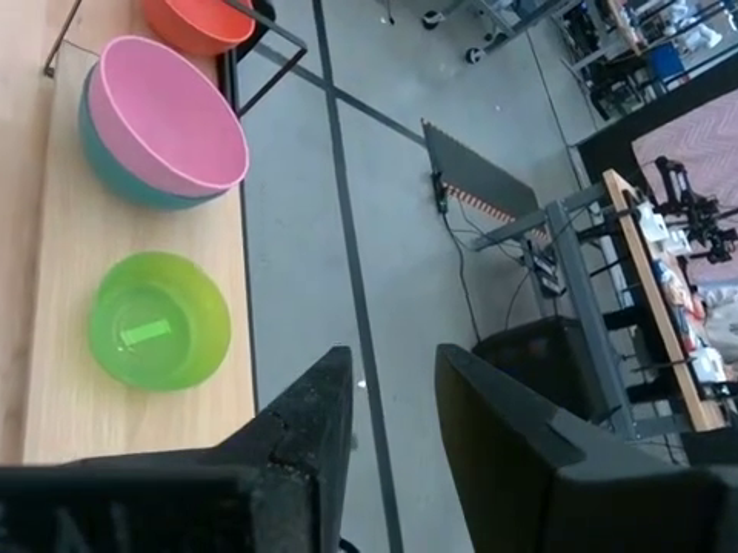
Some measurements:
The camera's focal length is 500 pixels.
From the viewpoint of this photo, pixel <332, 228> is 6.8 ft away.
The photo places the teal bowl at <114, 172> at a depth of 1.3 ft.
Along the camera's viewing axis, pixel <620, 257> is 7.8 ft out.
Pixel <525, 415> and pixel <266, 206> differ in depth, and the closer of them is pixel <525, 415>.
